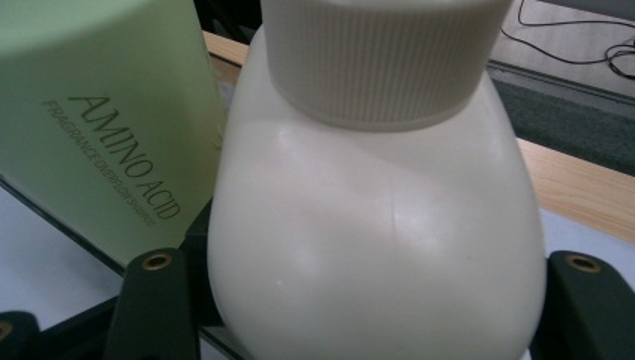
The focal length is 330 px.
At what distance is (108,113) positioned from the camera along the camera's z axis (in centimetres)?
8.3

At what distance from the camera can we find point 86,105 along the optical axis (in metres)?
0.079

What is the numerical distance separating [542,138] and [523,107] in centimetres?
16.2

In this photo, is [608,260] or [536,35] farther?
[536,35]

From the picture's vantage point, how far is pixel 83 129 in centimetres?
8.3

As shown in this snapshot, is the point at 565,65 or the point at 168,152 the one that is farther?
the point at 565,65

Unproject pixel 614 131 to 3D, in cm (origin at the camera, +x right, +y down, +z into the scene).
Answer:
(107.8, -17.5, 117.0)

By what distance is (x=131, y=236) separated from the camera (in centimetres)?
12.3

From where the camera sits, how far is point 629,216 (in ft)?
0.888

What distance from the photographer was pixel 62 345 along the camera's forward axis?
0.222ft

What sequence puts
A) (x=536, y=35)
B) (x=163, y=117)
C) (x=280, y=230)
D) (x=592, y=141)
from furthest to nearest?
(x=536, y=35), (x=592, y=141), (x=163, y=117), (x=280, y=230)

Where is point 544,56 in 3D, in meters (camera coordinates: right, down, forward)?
(1.018, -0.551, 1.445)

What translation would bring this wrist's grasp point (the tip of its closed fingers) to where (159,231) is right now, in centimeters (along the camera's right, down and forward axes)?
(-6.8, 1.3, 0.9)

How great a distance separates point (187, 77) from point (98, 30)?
0.027 m

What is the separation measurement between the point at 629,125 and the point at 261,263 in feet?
5.338

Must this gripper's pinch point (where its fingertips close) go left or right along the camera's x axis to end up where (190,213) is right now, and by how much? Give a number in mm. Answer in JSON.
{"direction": "left", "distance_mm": 55}

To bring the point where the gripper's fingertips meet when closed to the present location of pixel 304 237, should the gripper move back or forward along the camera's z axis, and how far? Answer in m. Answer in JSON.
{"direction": "back", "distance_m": 0.052}

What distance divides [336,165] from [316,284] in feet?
0.074

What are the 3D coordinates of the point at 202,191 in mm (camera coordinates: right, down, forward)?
(-42, 4, 120)

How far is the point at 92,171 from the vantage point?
0.309 ft

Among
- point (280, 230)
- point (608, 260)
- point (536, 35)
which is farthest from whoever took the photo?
point (536, 35)

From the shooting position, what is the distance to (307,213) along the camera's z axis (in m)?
0.061

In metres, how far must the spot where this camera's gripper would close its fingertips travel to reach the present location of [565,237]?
0.219

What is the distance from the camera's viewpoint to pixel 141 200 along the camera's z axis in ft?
0.359

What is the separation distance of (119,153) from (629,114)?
1688 mm

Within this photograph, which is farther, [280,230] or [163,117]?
[163,117]

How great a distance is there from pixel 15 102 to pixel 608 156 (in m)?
1.486
